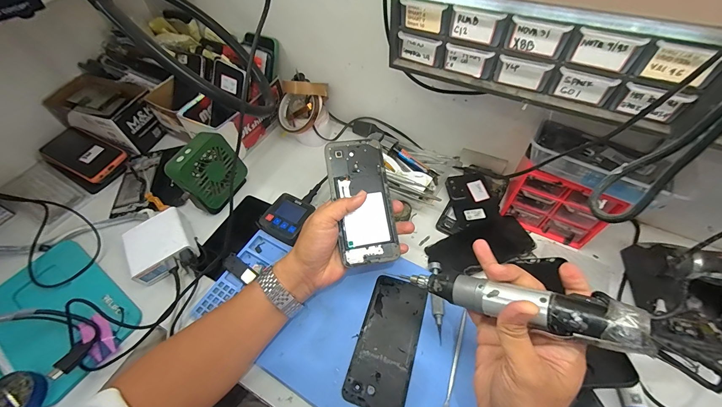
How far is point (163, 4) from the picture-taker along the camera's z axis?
2.256ft

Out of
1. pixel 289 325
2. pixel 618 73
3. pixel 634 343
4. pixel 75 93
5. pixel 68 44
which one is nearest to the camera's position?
pixel 634 343

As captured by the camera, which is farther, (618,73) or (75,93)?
(75,93)

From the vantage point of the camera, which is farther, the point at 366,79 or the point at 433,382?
the point at 366,79

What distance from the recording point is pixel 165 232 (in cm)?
46.2

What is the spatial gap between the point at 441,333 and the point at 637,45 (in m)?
0.35

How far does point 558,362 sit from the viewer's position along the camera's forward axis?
0.24 meters

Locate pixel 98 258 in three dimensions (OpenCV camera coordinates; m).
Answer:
(-0.414, 0.087, 0.489)

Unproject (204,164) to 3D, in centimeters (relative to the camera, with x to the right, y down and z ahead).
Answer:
(-25.0, -6.2, 49.5)

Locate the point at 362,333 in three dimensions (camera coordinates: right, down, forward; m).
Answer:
(0.001, 0.170, 0.407)

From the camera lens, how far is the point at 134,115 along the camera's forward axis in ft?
1.90

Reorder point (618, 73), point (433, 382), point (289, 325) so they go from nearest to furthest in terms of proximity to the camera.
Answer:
point (618, 73) < point (433, 382) < point (289, 325)

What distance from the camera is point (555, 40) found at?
27.9 centimetres

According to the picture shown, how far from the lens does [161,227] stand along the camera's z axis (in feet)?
1.54

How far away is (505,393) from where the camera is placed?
24.2 cm

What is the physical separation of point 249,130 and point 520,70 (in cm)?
46.3

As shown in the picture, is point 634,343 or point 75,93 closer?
point 634,343

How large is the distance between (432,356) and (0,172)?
32.96 inches

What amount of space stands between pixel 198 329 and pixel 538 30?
0.46 meters

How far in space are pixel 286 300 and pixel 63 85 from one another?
0.66m

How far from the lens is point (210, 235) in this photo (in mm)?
512

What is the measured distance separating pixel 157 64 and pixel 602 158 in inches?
28.83

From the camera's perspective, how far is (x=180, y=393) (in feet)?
1.10
